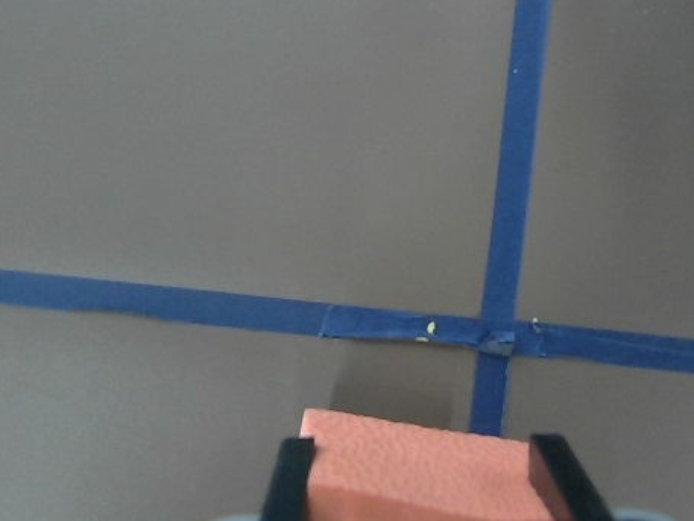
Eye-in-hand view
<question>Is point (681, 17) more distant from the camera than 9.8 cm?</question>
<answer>Yes</answer>
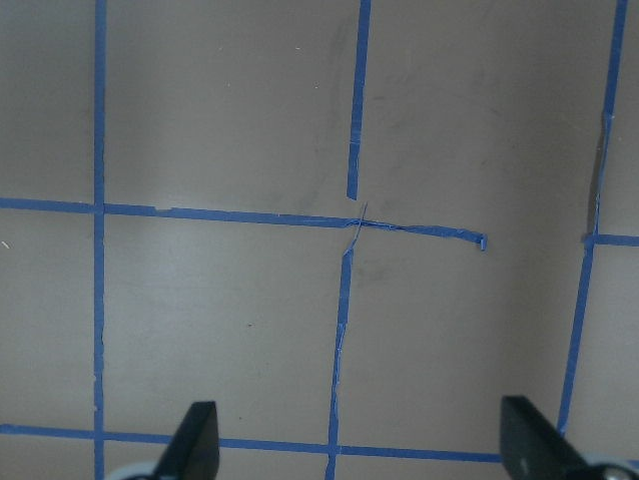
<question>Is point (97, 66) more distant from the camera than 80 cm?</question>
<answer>No</answer>
